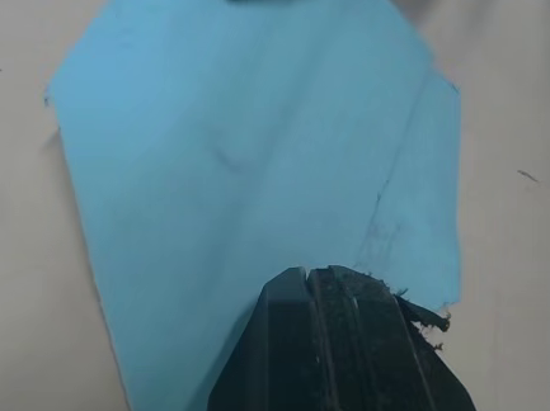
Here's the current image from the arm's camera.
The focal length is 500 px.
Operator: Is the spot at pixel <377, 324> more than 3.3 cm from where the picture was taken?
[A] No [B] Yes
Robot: B
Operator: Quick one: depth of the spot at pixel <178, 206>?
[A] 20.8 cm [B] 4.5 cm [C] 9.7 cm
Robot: C
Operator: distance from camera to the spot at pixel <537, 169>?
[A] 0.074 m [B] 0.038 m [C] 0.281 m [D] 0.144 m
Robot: D
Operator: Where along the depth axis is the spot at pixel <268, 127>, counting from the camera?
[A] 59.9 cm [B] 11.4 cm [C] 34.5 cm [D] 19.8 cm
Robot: B
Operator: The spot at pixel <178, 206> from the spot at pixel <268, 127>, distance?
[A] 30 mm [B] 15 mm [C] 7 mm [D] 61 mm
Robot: A
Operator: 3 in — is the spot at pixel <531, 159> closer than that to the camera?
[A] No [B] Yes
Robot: A
